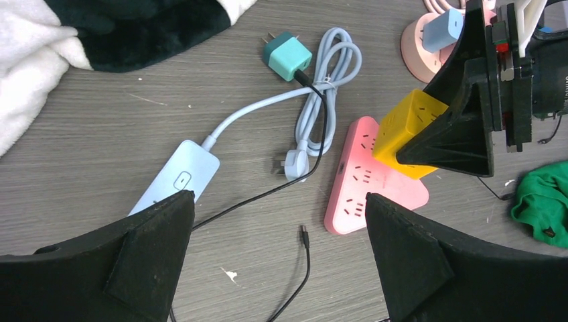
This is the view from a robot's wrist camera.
If the teal adapter should be pushed toward the yellow cube at (418, 109), do the fingers go on its right or left side in the camera image?
[A] left
[B] right
Answer: A
An instruction says 'move ___ from the yellow cube at (418, 109) to reach the teal adapter' in the camera's view. Which word would make it wrong, right or left?
[A] right
[B] left
Answer: A
